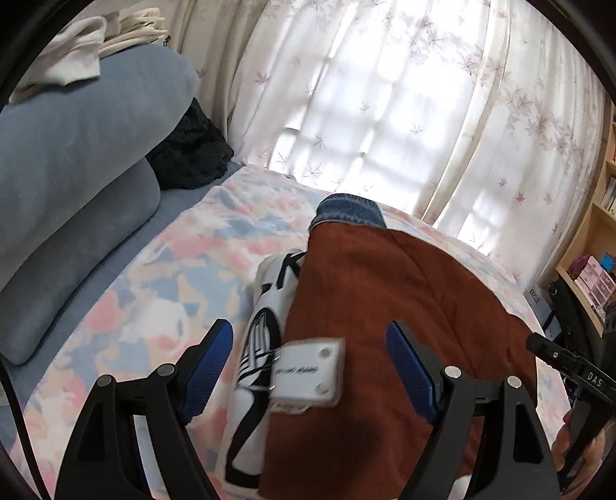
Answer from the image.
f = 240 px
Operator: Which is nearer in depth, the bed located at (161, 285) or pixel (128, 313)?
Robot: pixel (128, 313)
